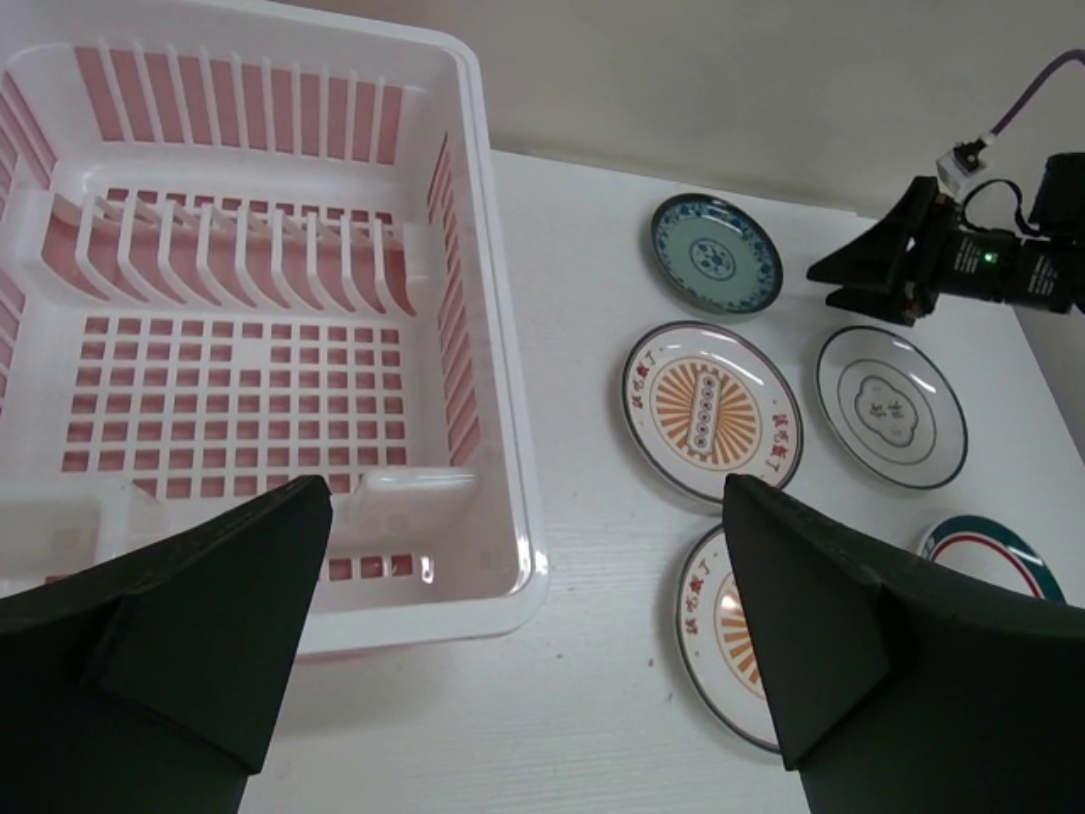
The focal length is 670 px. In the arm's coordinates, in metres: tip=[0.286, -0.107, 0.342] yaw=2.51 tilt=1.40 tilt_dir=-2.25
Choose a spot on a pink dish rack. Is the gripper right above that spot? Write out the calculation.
Pink dish rack: at (255, 289)
Going straight down, the gripper lands at: (416, 637)
Offset right in the image ≈ -0.125 m
Offset up in the image ≈ 0.249 m
Image right, in the arm's axes = (cos(yaw), sin(yaw)) = (cos(2.51), sin(2.51)) = (-0.807, 0.590)
Image up, in the arm's axes = (-sin(yaw), cos(yaw)) = (-0.590, -0.807)
Move = offset right × image right + offset up × image up = -0.125 × (-0.807, 0.590) + 0.249 × (-0.590, -0.807) = (-0.046, -0.275) m
New position = tip + move = (0.286, -0.107) + (-0.046, -0.275) = (0.240, -0.382) m
Length of the move = √((-0.046)² + (-0.275)²) = 0.279 m
Lined up (within 0.02 m)? 0.279 ≥ 0.02, so no
